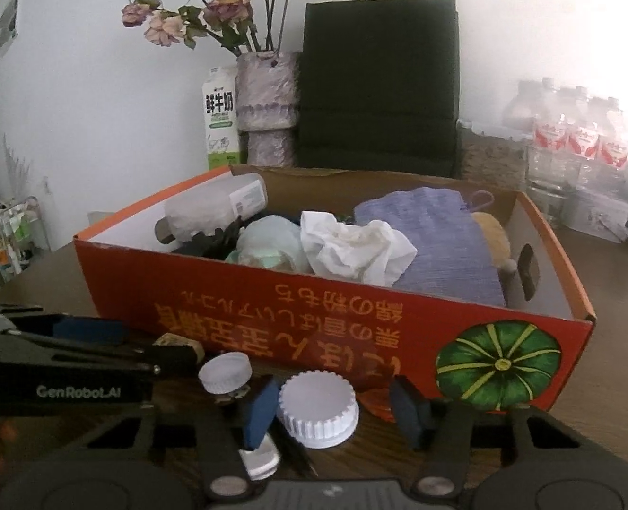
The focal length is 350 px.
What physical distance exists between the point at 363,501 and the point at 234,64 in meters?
0.76

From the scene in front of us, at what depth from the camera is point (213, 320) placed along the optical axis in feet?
0.64

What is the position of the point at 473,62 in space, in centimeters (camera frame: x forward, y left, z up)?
(51.0, -27.1, 35.1)

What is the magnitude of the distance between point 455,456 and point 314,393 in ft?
0.36

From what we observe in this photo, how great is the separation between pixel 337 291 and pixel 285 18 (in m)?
0.66

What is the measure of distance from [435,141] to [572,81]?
0.30 metres

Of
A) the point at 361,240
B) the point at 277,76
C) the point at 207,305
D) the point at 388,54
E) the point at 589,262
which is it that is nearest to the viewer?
the point at 207,305

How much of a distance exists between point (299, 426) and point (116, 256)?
0.513ft

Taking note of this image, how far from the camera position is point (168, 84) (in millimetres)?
793

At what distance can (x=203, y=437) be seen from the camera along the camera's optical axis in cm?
6.9

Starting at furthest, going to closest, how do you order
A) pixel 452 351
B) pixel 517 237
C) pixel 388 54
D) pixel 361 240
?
pixel 388 54, pixel 517 237, pixel 361 240, pixel 452 351

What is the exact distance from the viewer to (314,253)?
223 mm

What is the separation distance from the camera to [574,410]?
0.15 metres

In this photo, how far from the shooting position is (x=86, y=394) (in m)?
0.10

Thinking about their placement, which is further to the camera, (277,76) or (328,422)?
(277,76)

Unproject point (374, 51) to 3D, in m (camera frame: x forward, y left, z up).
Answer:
(0.480, -0.088, 0.322)

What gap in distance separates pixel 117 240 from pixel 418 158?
430 mm

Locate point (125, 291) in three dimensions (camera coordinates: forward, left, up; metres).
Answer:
(0.219, 0.132, -0.022)

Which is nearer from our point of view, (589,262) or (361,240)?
(361,240)

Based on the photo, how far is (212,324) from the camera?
7.72 inches

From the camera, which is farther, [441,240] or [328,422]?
[441,240]

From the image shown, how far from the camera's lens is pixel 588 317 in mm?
118

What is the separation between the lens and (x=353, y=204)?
0.37 metres
